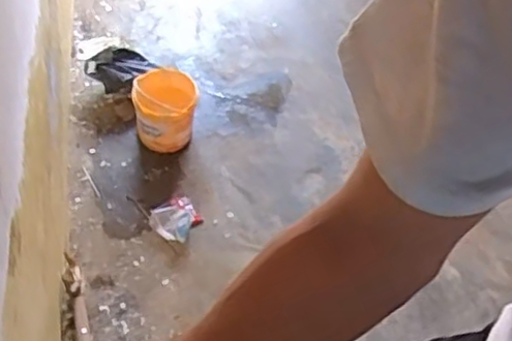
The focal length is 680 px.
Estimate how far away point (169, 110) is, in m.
1.61
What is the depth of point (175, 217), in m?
1.58
